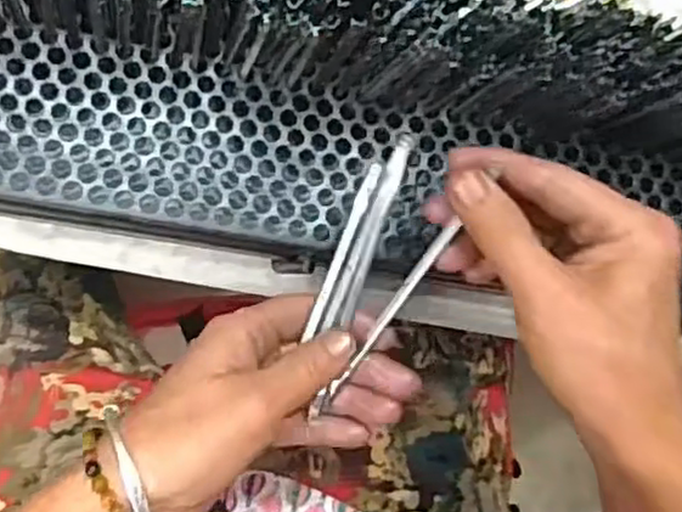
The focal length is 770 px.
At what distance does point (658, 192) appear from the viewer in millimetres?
411

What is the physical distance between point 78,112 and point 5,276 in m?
0.18

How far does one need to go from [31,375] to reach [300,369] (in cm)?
21.5

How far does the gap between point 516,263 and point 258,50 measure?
156 mm

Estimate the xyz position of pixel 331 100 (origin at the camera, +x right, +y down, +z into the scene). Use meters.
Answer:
(-0.006, -0.076, 0.371)

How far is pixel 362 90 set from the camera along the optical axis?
0.37m

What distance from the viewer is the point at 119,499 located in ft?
0.92

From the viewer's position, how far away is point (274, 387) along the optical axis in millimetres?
310

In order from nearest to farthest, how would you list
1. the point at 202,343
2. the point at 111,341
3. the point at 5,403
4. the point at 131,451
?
the point at 131,451 → the point at 202,343 → the point at 5,403 → the point at 111,341

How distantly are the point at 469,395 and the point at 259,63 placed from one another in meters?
0.27

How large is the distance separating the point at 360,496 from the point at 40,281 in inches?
9.56

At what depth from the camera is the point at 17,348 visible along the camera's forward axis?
45.3 cm

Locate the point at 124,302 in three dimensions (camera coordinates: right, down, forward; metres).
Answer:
(-0.150, 0.031, 0.516)

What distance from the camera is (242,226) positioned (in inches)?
14.01

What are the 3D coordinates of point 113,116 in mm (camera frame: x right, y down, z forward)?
(-106, -65, 343)

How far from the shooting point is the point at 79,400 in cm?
46.2

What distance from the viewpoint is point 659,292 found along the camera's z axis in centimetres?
29.6

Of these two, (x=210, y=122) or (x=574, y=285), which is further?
(x=210, y=122)

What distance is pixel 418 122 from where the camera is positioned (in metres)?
0.38

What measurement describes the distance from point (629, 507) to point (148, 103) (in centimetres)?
26.4

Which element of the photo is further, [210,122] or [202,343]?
[210,122]

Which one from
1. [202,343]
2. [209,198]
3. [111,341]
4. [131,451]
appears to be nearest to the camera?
[131,451]

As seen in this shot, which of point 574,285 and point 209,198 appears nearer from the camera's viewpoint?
point 574,285
